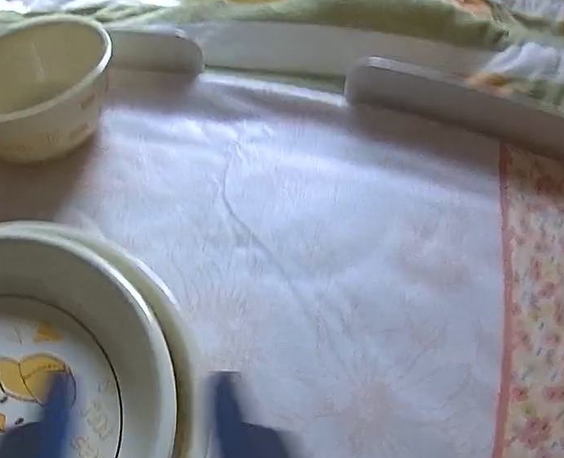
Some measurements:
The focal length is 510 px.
Check whether the distance from the camera to the spot at (367, 307) is below 460 mm.

Yes

From this vantage point, how far off is the counter at (341, 226)?

278 mm

I wonder if the spot at (488, 71) is further away from the camera than the spot at (279, 233).

Yes

Please compute the straight-line distance between the spot at (367, 307) and the counter at (341, 226).

50 mm

Tell me by how much the spot at (193, 97) is farther from the camera than the spot at (81, 252).

134 mm

How far apart are the spot at (193, 97) and the spot at (81, 252) in real space, point to point?

169 mm

Using depth, how far is the spot at (201, 206) from the spot at (279, 233)?

47 mm

